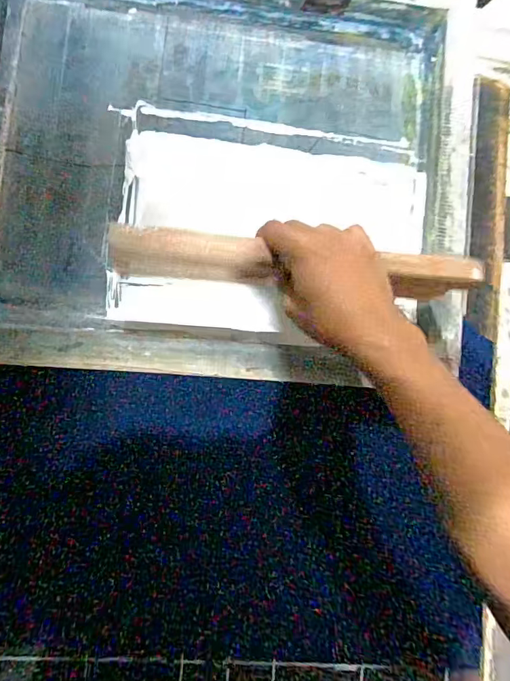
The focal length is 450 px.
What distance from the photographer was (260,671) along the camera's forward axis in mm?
561

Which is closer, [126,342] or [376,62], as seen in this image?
[126,342]

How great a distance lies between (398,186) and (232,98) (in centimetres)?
22.2

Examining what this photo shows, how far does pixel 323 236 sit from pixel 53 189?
0.304 metres

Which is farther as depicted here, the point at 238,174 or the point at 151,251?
the point at 238,174

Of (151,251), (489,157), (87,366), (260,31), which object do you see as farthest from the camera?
(489,157)

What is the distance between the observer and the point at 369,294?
1.140 feet

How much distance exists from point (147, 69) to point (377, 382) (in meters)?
0.418

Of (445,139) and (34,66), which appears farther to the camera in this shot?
(445,139)

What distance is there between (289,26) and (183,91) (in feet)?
0.513

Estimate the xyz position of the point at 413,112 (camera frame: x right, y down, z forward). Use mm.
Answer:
(190, -283, 548)

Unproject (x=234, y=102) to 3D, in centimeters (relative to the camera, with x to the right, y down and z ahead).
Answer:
(-2.5, -27.8, 49.1)

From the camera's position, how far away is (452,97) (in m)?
0.513

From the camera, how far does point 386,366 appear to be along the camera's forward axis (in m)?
0.331

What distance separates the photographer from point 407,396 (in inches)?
13.08

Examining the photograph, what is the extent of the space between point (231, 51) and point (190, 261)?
11.33 inches

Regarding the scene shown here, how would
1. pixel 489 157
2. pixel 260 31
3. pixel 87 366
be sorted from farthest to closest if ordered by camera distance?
pixel 489 157 → pixel 260 31 → pixel 87 366

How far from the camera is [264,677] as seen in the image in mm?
559

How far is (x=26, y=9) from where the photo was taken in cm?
42.8

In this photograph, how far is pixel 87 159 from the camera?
461 millimetres

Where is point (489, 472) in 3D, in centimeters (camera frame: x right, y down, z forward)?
(14.9, 8.1, 33.6)

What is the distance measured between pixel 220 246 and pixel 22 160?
10.20 inches

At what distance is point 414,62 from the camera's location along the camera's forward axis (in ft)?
1.801
